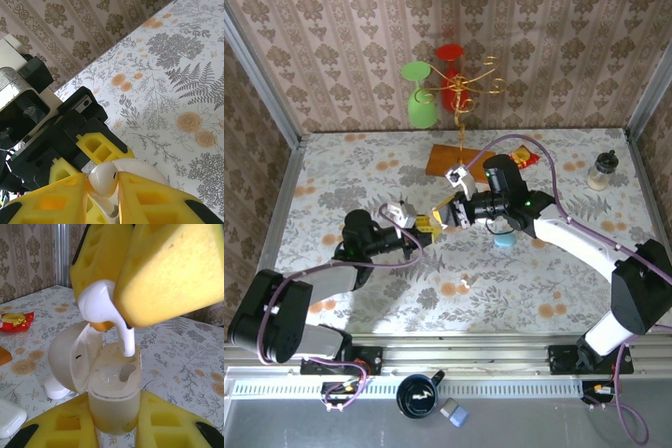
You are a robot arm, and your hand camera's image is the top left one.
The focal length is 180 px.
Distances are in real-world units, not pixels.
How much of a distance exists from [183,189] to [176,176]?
0.02 m

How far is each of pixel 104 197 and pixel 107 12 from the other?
2.014ft

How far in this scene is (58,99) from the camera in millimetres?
159

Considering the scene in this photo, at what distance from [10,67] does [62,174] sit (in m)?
0.08

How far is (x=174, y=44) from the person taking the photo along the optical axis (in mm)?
454

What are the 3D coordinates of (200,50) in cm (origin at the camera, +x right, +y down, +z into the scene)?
(19.3, -13.4, 40.5)

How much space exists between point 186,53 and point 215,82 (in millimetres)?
107

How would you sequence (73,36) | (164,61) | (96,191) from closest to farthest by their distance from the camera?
1. (96,191)
2. (164,61)
3. (73,36)

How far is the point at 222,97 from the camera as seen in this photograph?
0.33 meters

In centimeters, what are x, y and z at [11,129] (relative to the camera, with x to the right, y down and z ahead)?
(-6.1, 1.0, 10.6)

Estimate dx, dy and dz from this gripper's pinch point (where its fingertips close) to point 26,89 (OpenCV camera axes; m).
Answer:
(-0.041, -0.048, 0.001)

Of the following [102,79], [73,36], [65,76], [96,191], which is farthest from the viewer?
[65,76]

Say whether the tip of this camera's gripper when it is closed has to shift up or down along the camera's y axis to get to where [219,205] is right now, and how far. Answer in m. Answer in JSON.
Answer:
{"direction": "down", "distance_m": 0.090}

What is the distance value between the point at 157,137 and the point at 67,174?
0.24 metres

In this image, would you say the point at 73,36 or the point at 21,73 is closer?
the point at 21,73

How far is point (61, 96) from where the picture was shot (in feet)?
1.84

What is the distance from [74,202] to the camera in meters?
0.06

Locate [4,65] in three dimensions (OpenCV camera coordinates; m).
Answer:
(-0.069, -0.029, 0.111)

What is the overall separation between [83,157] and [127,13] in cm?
58.2

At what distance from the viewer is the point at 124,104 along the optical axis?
1.387 feet

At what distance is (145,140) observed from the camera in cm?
35.1

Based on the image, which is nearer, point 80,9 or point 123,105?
point 123,105

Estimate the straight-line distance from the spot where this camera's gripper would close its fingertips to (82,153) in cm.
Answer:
8.1

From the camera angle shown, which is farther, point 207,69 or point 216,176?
point 207,69

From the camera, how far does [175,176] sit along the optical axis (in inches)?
11.55

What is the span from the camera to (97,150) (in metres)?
0.14

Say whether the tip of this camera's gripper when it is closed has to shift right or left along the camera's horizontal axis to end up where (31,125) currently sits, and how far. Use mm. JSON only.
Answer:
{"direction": "left", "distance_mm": 50}
